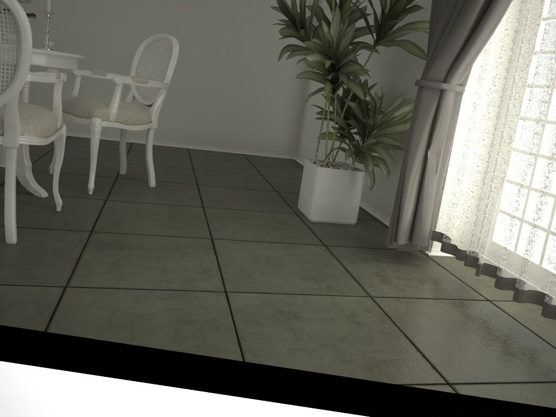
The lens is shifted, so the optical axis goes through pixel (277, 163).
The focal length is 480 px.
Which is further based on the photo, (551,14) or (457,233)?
(457,233)

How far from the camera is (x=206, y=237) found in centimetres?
247

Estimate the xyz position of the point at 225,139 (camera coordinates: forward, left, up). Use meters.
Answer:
(5.38, 0.59, 0.27)

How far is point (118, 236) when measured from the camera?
2.31 m

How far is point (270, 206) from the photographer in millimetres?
3277

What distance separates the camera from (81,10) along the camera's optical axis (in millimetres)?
4810

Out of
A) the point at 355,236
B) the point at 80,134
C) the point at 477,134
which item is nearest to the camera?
the point at 477,134

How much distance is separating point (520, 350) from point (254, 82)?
4.08 meters

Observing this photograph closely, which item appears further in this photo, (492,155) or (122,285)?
(492,155)

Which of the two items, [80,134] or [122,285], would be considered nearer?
[122,285]

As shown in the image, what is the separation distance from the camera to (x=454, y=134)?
8.18ft

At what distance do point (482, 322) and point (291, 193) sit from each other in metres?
2.04

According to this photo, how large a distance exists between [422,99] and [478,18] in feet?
1.46

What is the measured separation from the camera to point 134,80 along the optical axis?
9.83ft

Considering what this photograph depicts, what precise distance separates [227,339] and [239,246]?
88 cm

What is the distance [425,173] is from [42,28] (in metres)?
4.13

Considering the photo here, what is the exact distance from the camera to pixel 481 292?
2.25m

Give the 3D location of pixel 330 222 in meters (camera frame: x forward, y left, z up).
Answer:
(3.08, -0.34, -0.38)

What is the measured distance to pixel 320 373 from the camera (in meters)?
1.60

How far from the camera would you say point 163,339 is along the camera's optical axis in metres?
1.49

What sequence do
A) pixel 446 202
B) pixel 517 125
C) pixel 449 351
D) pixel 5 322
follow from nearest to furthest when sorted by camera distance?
pixel 5 322, pixel 449 351, pixel 517 125, pixel 446 202

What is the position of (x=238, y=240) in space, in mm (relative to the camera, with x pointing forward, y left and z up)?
(2501, 205, -402)

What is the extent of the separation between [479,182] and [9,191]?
2.12 m
